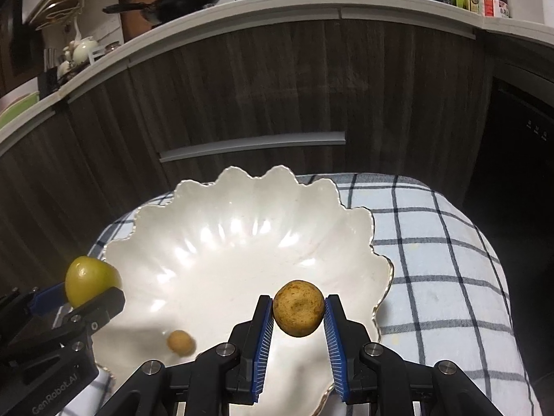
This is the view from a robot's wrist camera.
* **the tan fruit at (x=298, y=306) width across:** 0.024 m
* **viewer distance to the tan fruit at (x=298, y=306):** 0.106 m
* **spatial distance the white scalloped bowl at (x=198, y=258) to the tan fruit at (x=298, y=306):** 0.207 m
